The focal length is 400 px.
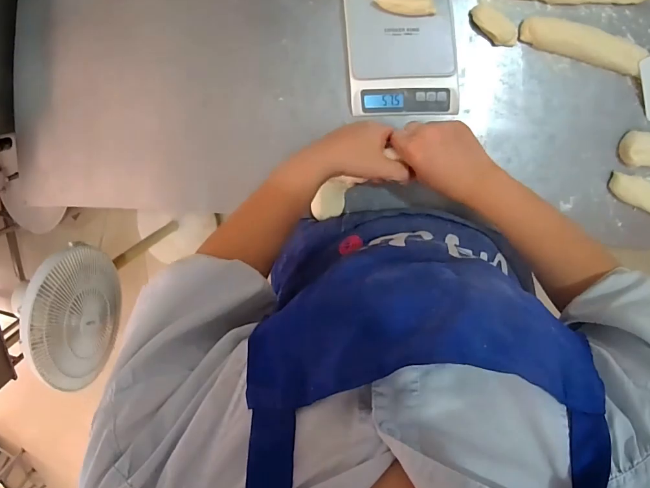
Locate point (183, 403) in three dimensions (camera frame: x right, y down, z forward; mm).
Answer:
(-93, 106, 238)

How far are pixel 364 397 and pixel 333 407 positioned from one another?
0.018 m

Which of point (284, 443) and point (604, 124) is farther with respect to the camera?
point (604, 124)

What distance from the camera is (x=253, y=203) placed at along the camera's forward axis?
0.406 m

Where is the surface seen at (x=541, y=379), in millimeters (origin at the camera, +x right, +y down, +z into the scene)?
(114, 70, 179)

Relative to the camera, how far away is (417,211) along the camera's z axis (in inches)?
18.52

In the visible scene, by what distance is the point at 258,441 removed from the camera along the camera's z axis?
18.4 centimetres

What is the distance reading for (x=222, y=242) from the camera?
1.303ft

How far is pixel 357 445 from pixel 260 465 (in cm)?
5.1

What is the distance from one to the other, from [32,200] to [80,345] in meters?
0.332

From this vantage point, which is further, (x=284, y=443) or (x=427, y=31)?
(x=427, y=31)

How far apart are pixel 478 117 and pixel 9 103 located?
0.877m

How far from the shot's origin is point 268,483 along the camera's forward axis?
0.167 meters

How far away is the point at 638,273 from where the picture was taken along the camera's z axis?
0.296m

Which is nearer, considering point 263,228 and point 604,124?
point 263,228

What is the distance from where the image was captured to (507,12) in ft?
1.515

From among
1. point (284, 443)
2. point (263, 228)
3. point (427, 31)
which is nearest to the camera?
point (284, 443)

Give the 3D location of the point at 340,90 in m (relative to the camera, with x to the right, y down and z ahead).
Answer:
(0.023, -0.215, 0.535)

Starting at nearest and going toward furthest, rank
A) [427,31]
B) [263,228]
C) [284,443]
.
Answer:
[284,443] → [263,228] → [427,31]

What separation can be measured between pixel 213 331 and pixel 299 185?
7.07 inches

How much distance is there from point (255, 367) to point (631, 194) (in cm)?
61.1

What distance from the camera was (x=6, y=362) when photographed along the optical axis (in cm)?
118.6

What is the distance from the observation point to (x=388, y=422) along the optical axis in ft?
0.618
